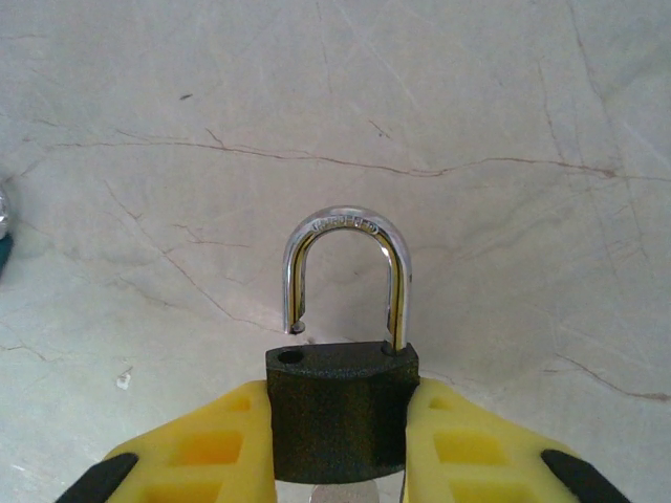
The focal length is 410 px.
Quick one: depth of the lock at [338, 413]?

7.9 centimeters

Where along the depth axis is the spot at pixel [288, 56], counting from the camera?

10.6 centimeters

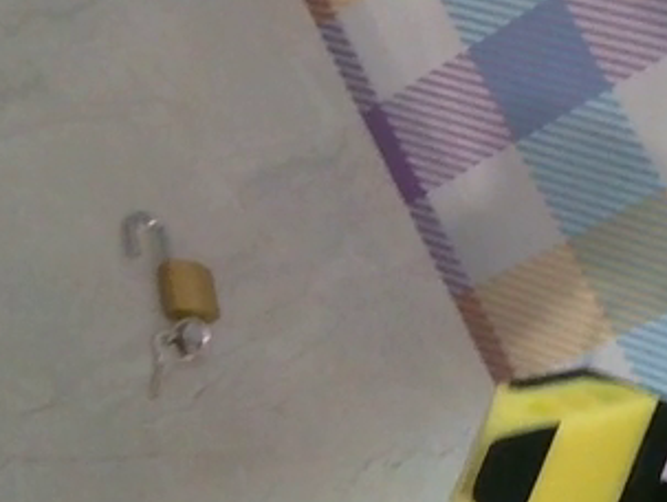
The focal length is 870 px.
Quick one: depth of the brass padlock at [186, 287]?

37.4 centimeters

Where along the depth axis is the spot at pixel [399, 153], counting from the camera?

74.1 centimeters

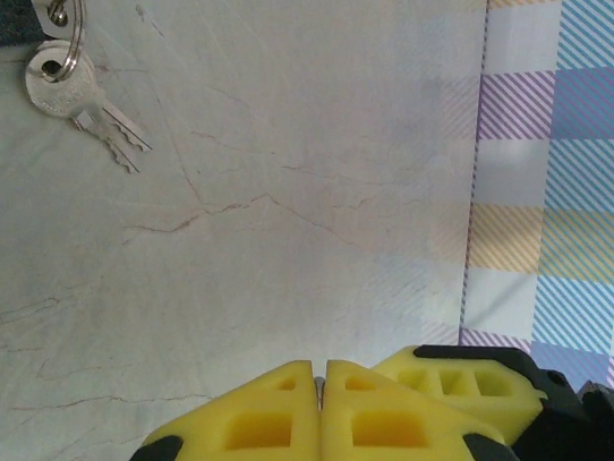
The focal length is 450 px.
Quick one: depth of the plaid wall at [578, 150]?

54.3 centimeters

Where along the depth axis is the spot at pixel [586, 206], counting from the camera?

54.2 centimeters

